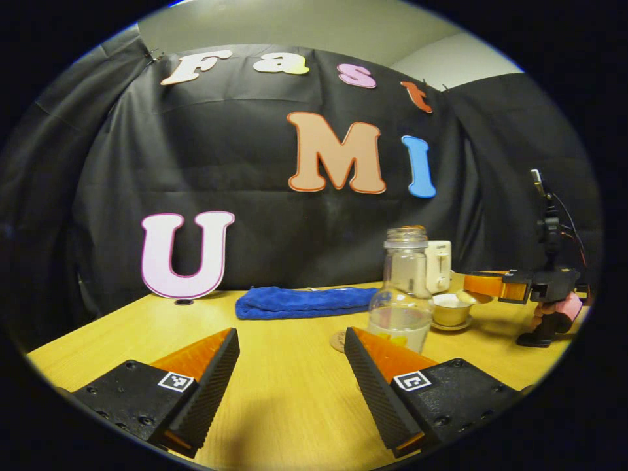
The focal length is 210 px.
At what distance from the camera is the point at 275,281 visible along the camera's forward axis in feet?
2.20

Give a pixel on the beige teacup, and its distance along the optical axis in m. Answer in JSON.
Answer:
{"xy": [451, 311], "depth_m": 0.271}

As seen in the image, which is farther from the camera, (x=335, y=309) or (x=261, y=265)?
(x=261, y=265)

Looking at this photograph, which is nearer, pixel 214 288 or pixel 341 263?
pixel 214 288

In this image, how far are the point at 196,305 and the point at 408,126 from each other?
116.4 cm

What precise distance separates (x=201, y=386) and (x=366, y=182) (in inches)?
29.98

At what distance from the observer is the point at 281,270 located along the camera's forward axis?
26.53 inches

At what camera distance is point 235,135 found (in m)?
0.60

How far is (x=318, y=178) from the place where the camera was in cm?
65.8

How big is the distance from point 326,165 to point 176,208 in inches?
20.49

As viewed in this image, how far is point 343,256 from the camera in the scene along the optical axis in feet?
2.40

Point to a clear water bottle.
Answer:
(402, 297)

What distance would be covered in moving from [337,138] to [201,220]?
22.41 inches

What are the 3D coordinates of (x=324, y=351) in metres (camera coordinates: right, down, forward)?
(0.019, 0.192, 0.264)

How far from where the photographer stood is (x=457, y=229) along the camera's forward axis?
0.88 m

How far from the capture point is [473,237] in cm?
89.8

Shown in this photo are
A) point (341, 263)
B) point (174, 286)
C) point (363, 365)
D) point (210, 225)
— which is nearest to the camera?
point (363, 365)

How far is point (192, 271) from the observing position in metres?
0.58

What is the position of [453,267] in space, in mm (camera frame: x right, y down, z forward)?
(711, 176, 887)

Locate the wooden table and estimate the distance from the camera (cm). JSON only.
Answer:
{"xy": [279, 340], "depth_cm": 30.1}
